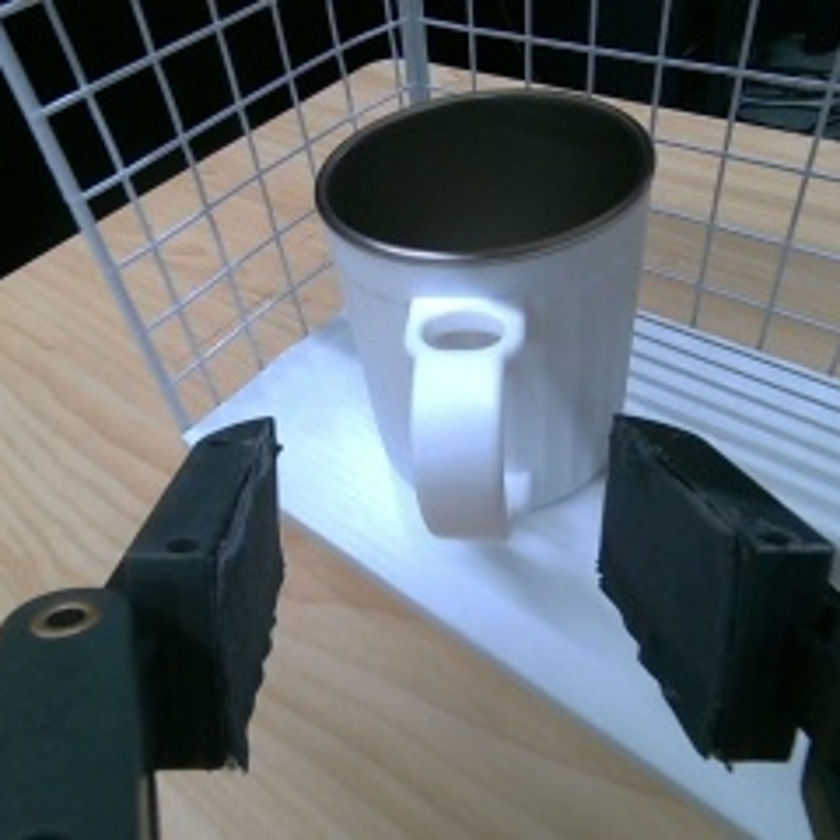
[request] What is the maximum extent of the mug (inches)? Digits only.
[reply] 4.9
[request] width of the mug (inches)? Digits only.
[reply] 2.9
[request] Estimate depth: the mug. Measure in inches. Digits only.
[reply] 9.6
